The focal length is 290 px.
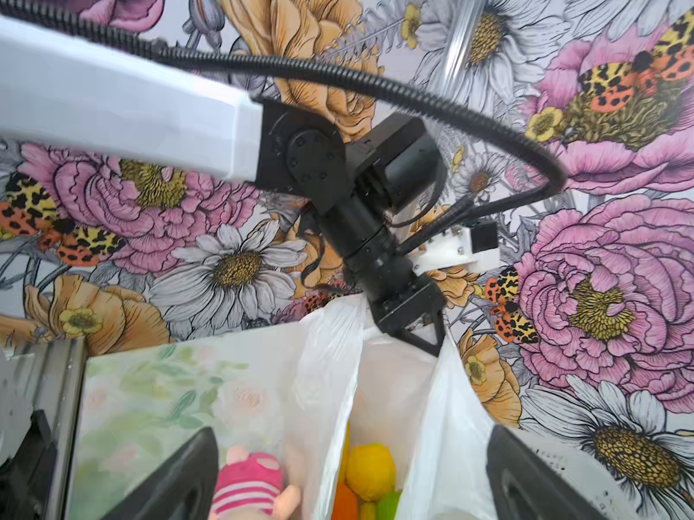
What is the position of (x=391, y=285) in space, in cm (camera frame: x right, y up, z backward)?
(4.2, -2.4, -27.6)

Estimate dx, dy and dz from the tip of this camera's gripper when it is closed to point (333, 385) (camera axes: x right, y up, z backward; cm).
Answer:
(-1.5, -7.3, -22.0)

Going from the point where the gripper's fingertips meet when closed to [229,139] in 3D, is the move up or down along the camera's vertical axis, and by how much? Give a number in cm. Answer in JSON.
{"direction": "up", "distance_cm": 12.9}

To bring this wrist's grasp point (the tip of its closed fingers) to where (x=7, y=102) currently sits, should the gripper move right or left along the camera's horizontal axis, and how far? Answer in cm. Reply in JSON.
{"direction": "left", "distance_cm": 17.0}

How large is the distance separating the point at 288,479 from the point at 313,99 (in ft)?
2.07

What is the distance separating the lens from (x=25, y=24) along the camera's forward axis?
0.499 feet

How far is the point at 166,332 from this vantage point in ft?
2.10

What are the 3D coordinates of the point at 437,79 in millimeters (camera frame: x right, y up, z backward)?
(219, 404, -719)

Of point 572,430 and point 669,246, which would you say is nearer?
point 669,246

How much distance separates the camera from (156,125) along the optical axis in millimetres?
180

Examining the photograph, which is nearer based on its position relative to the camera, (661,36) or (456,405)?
(456,405)

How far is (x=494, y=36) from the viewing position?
653mm

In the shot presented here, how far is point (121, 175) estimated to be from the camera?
0.49 metres

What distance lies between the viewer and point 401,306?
0.853 feet

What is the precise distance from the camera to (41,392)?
18.04 inches

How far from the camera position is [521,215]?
60.9 centimetres

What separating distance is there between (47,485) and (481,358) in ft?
2.53

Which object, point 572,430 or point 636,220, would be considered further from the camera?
point 572,430

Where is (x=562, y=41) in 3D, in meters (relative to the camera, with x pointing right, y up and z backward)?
(0.396, 0.375, -0.550)

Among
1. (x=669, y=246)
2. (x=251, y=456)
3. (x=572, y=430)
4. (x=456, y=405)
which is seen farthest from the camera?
(x=572, y=430)

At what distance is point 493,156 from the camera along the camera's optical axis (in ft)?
2.15

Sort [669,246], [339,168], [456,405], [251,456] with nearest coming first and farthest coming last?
[339,168]
[456,405]
[251,456]
[669,246]

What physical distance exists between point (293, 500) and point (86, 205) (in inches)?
20.65

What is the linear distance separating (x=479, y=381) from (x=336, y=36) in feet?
2.49

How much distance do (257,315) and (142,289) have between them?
255mm

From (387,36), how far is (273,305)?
623 millimetres

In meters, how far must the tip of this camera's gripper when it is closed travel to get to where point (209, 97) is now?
0.20
